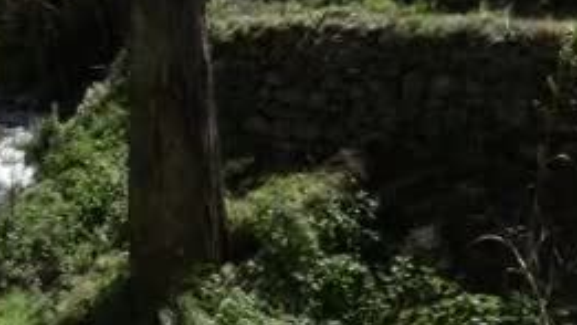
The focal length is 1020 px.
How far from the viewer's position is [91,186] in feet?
25.9

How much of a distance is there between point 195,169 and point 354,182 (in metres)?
1.10

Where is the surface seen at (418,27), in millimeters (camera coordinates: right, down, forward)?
(840, -882, 6762)

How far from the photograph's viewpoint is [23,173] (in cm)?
1092

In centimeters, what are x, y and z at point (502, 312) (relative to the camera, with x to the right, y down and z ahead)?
(108, 76, 544)

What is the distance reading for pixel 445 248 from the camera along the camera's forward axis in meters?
5.95

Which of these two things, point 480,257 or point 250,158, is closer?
point 480,257

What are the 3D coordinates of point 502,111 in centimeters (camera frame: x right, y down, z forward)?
(126, -31, 626)

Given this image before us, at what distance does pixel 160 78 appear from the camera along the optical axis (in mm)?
5846

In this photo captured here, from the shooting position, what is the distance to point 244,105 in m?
7.47

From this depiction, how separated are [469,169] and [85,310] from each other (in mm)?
2547

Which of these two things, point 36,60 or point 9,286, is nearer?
point 9,286

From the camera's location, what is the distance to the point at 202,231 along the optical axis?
6.07m

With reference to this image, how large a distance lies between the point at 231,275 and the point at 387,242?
0.94m

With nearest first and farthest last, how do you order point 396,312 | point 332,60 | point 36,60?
point 396,312 < point 332,60 < point 36,60

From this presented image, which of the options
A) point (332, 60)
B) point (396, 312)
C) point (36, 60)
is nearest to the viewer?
point (396, 312)

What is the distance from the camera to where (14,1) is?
49.3 ft

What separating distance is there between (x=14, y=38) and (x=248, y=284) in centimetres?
1046

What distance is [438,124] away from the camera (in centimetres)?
655

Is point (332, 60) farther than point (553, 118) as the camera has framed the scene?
Yes

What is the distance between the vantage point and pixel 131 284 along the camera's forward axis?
619cm

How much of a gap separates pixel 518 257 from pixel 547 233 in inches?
20.3

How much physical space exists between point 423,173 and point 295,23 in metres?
1.63
